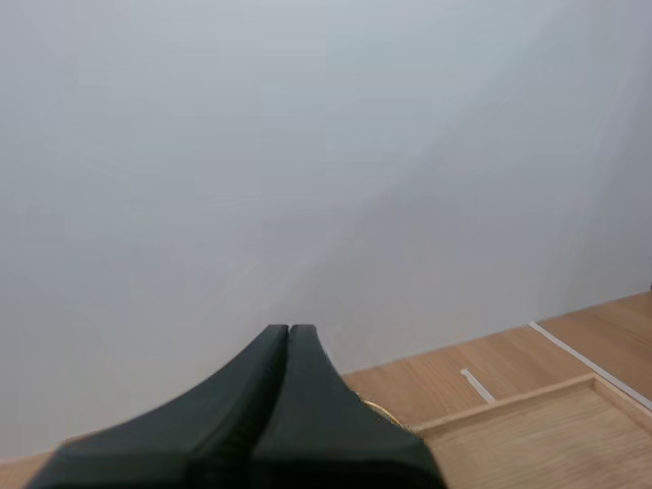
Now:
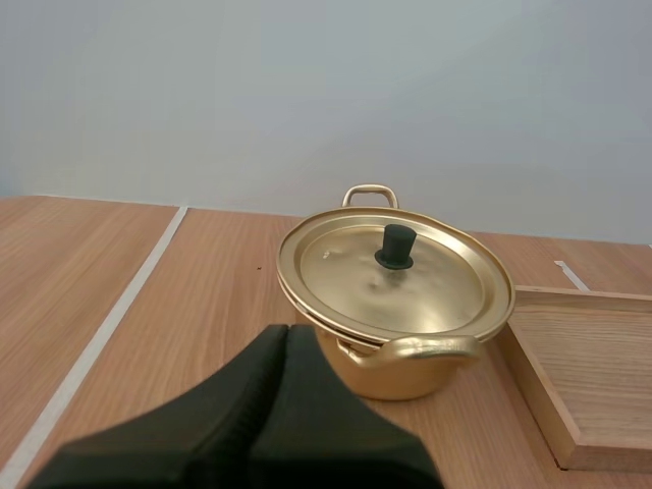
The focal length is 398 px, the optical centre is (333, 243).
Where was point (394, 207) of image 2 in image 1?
hidden
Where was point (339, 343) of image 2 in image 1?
out of view
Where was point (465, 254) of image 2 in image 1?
hidden
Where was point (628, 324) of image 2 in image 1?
[520, 425]
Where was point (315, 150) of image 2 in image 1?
[242, 344]
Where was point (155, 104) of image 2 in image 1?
[95, 352]
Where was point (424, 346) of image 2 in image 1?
out of view
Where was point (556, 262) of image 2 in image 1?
[462, 372]
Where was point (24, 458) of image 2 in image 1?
out of view
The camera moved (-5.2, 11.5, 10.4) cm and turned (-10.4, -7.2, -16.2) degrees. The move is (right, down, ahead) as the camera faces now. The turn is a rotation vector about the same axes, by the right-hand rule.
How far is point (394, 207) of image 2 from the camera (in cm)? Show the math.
In image 1: hidden, so can't triangulate
Depth ~ 37.1 cm
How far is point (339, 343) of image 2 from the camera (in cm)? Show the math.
In image 1: out of view, so can't triangulate
Depth ~ 23.2 cm
